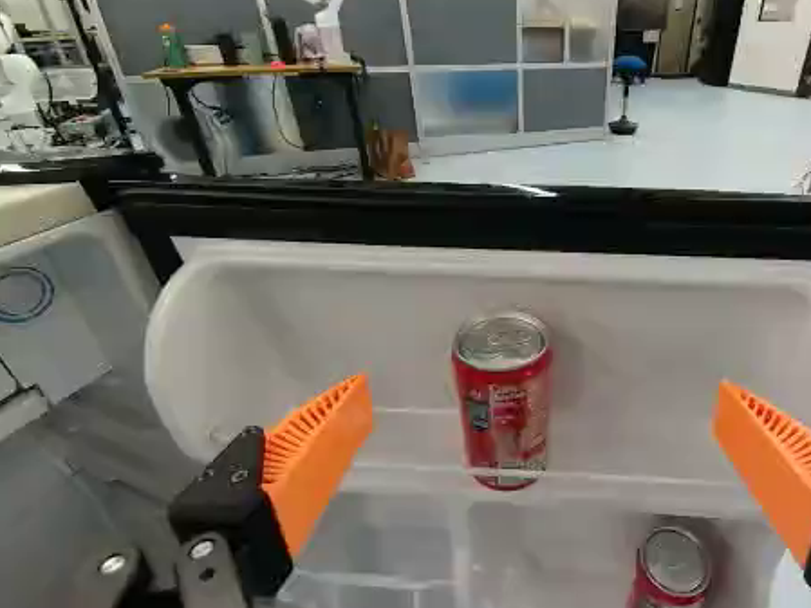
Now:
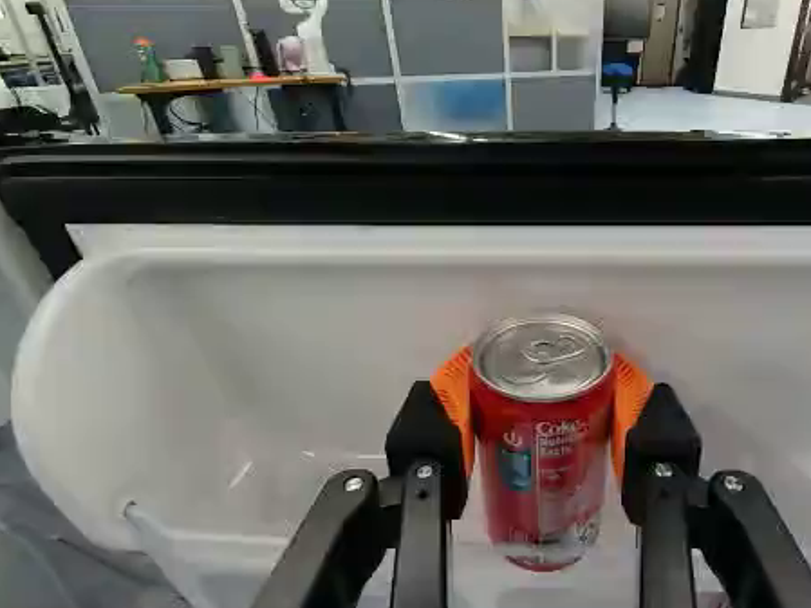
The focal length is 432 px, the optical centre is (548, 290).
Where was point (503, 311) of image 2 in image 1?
[479, 308]
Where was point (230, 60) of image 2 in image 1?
[250, 47]
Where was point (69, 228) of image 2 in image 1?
[173, 239]
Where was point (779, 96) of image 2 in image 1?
[794, 91]
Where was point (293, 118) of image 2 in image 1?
[309, 106]
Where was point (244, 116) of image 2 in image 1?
[263, 103]
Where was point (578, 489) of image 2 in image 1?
[523, 432]
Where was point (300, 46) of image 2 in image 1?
[318, 34]
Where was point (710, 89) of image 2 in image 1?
[725, 82]
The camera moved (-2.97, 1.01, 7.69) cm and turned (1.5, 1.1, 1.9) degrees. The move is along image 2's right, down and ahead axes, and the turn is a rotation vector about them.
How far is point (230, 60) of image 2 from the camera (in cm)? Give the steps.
Same point in image 1: (250, 47)
Lens distortion: small
Corrected for the turn = (250, 47) rotated by (-1.5, -1.1, -1.9) degrees = (234, 69)
Parallax in y = 69 - 60 = 9 px, too small to triangulate
Depth by eye ~ 242.7 cm
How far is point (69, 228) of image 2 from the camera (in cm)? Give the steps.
Same point in image 1: (173, 239)
Lens distortion: too large to triangulate
Depth by eye ~ 17.9 cm
